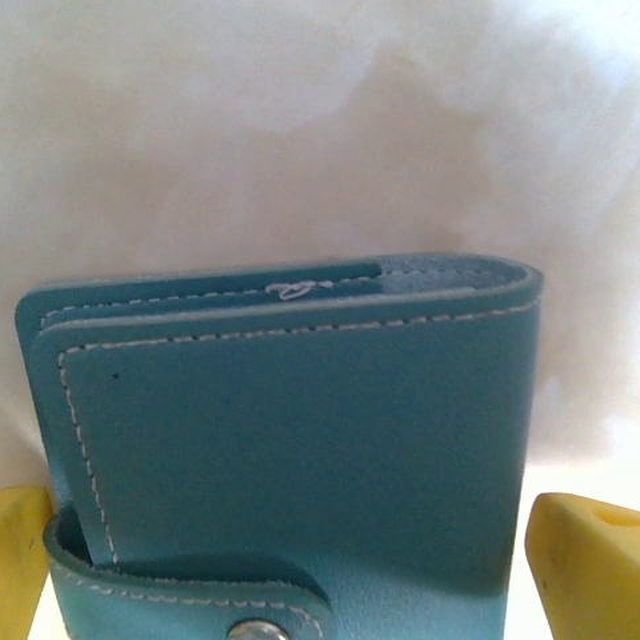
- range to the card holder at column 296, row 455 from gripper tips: 2.6 centimeters.
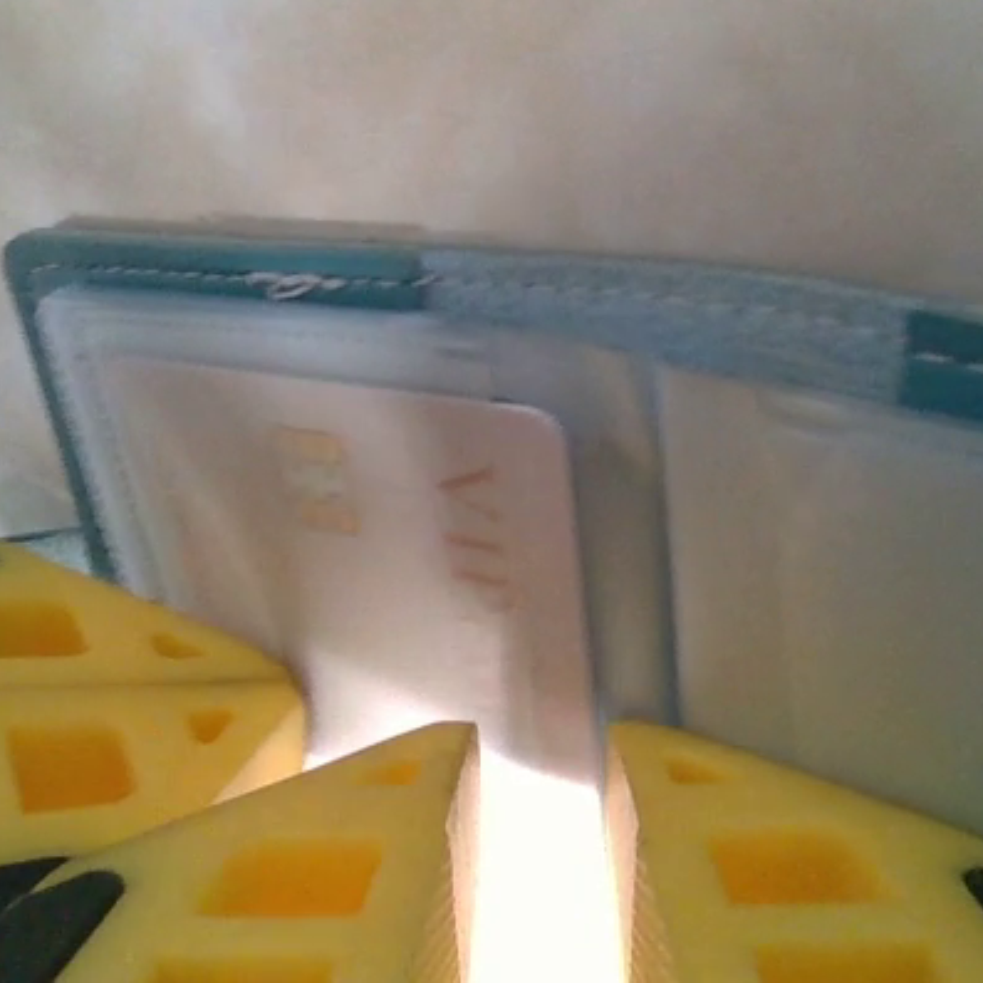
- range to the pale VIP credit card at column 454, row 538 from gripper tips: 2.5 centimeters.
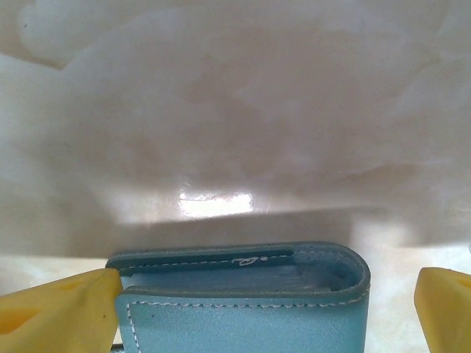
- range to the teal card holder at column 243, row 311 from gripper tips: 1.1 centimeters.
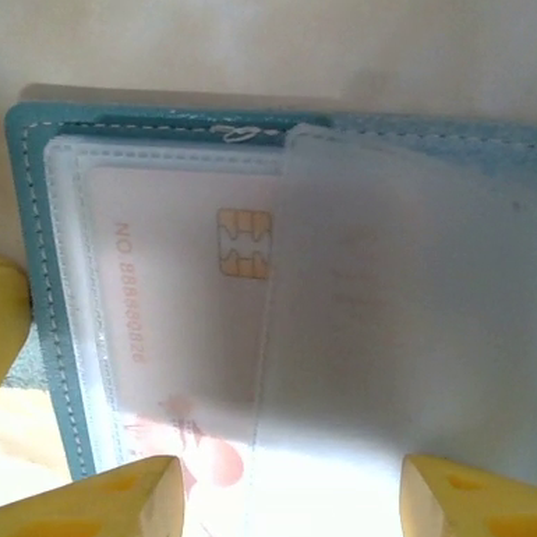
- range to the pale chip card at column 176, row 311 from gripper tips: 3.5 centimeters.
